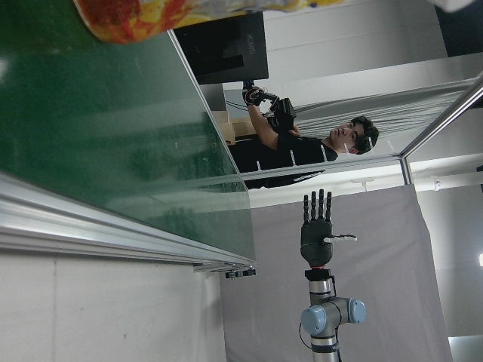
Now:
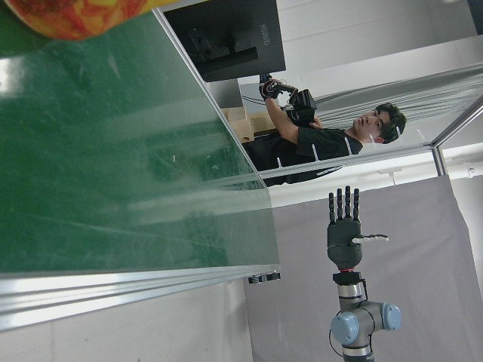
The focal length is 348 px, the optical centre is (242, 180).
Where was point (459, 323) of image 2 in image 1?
[419, 321]
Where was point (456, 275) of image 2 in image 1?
[417, 277]
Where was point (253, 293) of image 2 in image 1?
[229, 288]
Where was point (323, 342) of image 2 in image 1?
[293, 338]
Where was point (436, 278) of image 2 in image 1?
[399, 279]
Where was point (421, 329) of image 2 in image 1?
[384, 326]
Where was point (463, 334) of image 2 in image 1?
[421, 331]
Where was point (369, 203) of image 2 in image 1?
[341, 207]
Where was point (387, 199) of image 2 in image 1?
[358, 204]
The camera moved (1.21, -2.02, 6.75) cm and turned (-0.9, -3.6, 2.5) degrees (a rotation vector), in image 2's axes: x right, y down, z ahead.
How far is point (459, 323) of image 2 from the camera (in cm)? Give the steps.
In image 1: (419, 321)
Lens distortion: small
Corrected for the turn = (419, 321) rotated by (0.9, 3.6, -2.5) degrees = (452, 311)
Shift in y = 311 - 323 = -12 px
Pixels from centre = 311 - 180 = 131 px
Depth = (focal length · move down - pixels from centre · move ahead) / shift = (348 · (-2.02) - 131 · 6.75) / (-12) = (-702.96 - 884.25) / (-12) = -1587.21 / (-12) = 132.3 cm
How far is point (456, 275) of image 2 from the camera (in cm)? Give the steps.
In image 1: (417, 277)
Lens distortion: small
Corrected for the turn = (417, 277) rotated by (0.9, 3.6, -2.5) degrees = (449, 266)
Shift in y = 266 - 275 = -9 px, too small to triangulate
Estimated depth ≈ 136.8 cm
